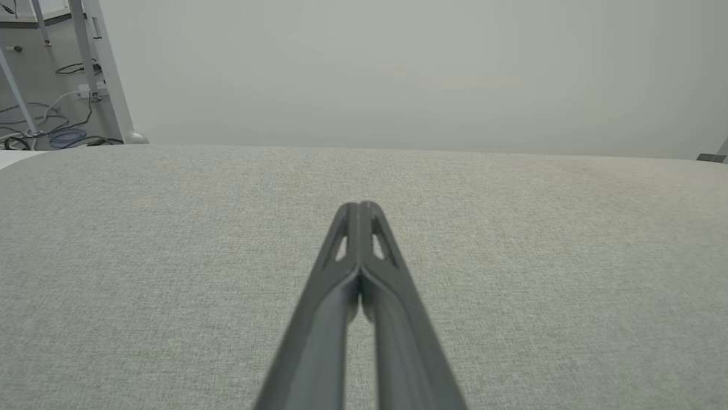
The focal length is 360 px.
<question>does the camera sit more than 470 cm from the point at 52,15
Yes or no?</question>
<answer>No.</answer>
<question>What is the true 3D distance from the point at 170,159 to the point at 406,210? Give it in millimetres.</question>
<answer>278 mm.</answer>
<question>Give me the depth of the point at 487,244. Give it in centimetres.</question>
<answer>32.2 cm.</answer>
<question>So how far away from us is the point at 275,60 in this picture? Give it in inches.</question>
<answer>24.1 in.</answer>
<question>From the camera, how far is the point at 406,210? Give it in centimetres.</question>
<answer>35.1 cm.</answer>
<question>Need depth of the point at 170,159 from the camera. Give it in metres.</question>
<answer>0.409 m.</answer>
